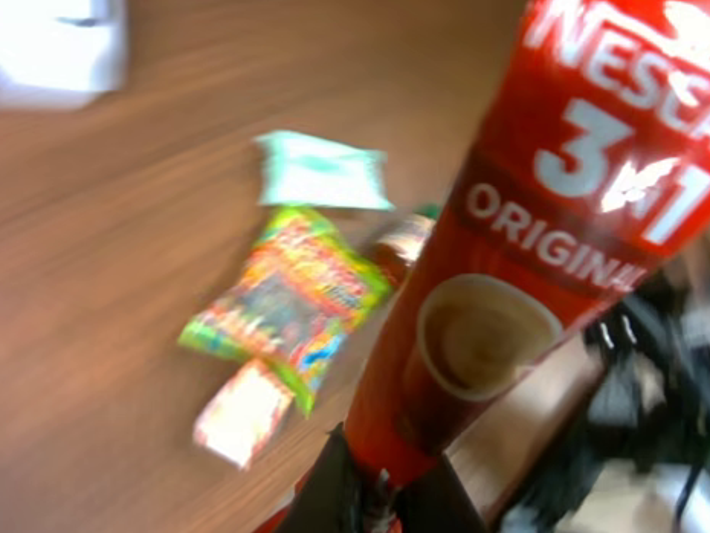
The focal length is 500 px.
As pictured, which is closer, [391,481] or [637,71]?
[637,71]

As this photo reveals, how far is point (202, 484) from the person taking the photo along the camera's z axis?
1.399 feet

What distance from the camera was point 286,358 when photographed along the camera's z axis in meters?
0.441

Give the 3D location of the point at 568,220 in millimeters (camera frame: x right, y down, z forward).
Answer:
(23, -5, 51)

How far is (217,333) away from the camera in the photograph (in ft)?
1.400

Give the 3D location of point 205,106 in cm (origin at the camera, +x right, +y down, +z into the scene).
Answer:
(-14.9, -16.1, 51.0)

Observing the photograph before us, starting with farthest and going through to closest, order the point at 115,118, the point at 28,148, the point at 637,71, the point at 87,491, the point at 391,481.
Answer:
the point at 115,118
the point at 28,148
the point at 87,491
the point at 391,481
the point at 637,71

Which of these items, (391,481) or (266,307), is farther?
(266,307)

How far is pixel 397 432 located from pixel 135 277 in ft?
1.383

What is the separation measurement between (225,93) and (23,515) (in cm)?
40.3

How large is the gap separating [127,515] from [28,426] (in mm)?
101

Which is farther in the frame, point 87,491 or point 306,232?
point 306,232

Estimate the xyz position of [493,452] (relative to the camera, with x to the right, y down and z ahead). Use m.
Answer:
(0.156, 0.208, 0.541)

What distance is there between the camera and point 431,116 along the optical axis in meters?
0.632

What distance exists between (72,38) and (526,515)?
0.618 metres

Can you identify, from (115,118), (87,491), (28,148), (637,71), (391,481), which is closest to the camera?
(637,71)

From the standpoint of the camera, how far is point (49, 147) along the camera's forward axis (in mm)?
442

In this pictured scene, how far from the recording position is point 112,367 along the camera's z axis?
421 mm

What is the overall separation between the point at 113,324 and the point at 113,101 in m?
0.207

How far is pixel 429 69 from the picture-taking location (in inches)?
25.63

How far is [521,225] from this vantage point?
5.3 cm

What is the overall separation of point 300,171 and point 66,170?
0.203 m

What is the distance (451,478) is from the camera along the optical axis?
6.8cm
